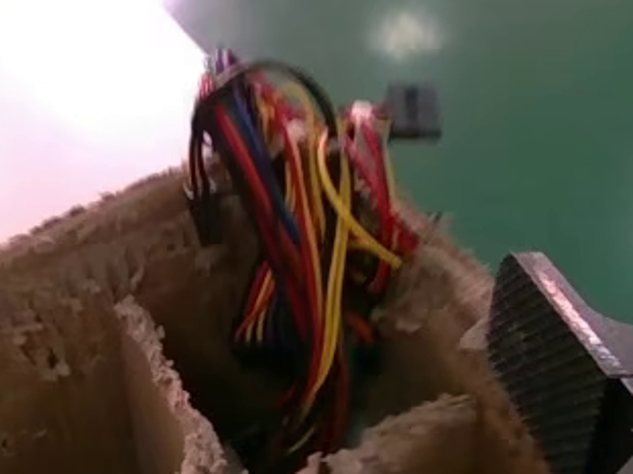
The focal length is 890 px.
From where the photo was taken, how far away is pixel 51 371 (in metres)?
0.316

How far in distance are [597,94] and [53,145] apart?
1.260m

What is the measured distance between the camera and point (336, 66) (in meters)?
1.857

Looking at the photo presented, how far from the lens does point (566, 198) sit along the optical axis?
1.585 metres

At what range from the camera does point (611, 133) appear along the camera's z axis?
66.45 inches

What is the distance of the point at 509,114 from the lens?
1.734 metres

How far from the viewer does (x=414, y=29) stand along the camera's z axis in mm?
1929

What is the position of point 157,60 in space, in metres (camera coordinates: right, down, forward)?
(-0.151, -0.167, 0.825)

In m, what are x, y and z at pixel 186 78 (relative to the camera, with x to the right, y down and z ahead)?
(-0.120, -0.145, 0.803)

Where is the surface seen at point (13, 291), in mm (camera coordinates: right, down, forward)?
(-104, 19, 293)

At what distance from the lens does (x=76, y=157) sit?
29.04 inches

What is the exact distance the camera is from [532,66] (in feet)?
6.007

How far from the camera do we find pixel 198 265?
327 mm

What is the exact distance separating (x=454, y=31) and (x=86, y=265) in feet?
5.622
